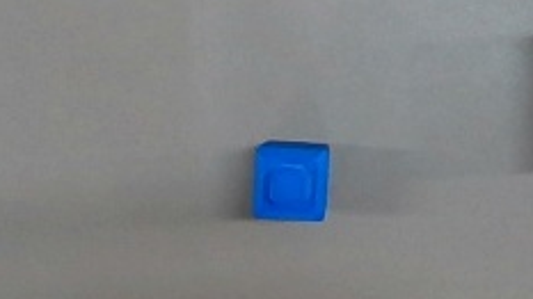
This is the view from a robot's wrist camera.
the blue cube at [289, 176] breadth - 1.7 inches
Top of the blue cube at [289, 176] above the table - 3.0 inches
